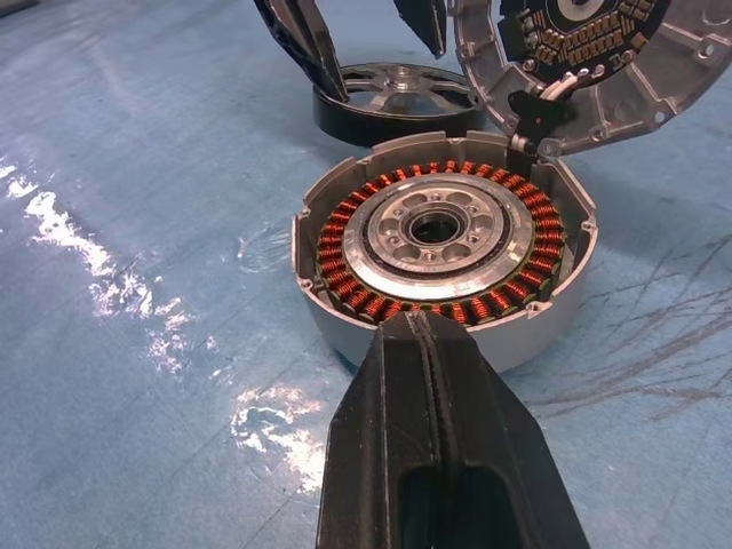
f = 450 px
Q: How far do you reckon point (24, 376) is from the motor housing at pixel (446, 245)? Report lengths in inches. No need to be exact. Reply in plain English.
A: Roughly 7 inches.
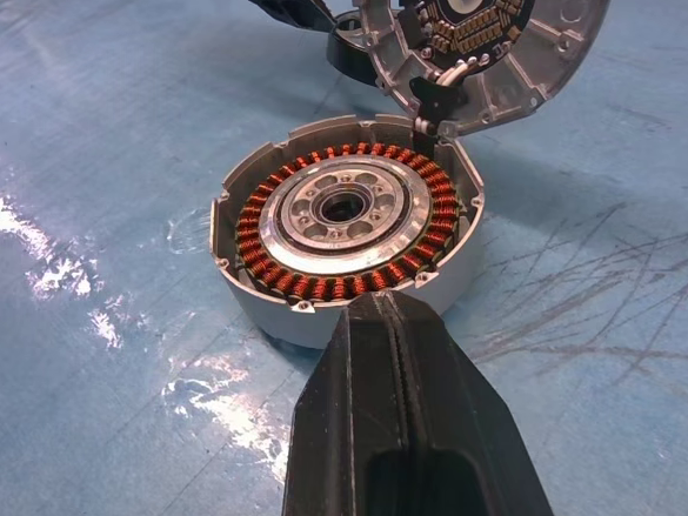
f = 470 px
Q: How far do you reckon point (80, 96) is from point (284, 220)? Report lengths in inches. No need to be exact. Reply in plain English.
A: Roughly 10 inches.
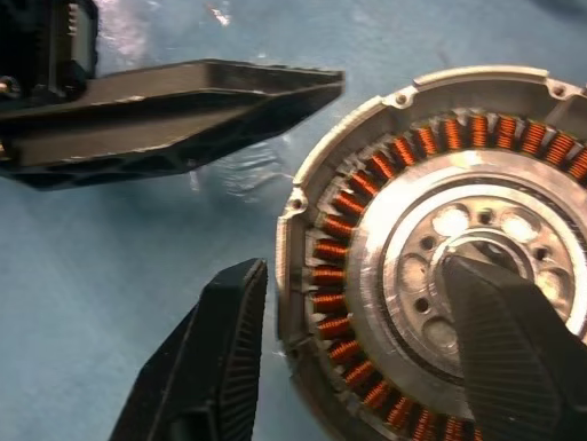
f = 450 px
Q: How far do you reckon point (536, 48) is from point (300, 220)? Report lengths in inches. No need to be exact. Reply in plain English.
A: Roughly 4 inches.
